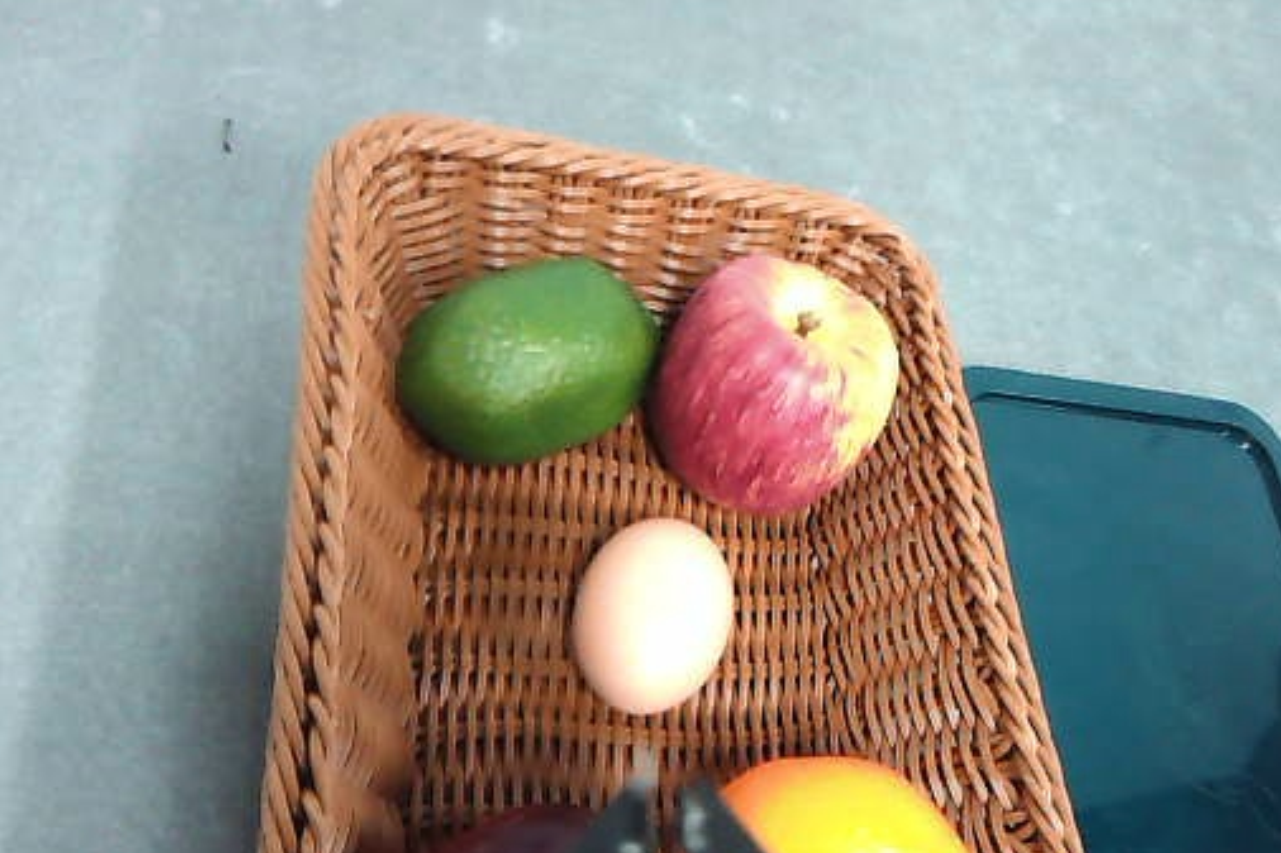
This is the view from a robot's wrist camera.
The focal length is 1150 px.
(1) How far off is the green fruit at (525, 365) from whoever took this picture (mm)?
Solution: I'd say 316 mm.
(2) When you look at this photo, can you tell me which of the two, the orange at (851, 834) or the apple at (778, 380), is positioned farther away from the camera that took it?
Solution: The apple is deeper.
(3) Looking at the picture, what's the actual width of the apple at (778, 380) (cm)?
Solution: Just about 6.8 cm.
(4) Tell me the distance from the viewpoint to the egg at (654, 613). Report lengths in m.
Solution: The camera is 0.309 m from the egg at (654, 613).
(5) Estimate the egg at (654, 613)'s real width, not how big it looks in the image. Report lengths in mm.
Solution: Something like 44 mm.
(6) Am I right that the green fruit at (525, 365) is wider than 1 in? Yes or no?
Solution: Yes
